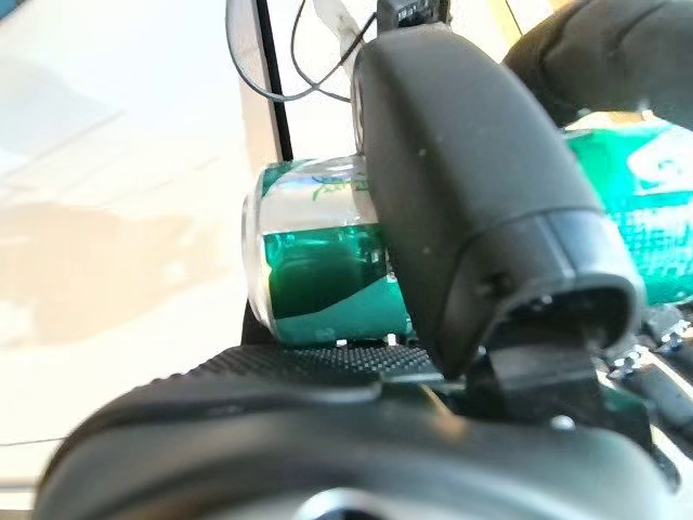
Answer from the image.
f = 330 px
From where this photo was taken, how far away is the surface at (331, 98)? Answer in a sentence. The surface at (331, 98) has a depth from the camera of 34.9 centimetres.
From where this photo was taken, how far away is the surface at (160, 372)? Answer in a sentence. The surface at (160, 372) has a depth from the camera of 35.8 centimetres.
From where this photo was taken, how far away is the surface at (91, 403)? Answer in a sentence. The surface at (91, 403) has a depth from the camera of 37.7 centimetres.
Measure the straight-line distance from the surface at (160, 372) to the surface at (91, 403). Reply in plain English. Straight-line distance, the surface at (160, 372) to the surface at (91, 403): 10.3 centimetres.
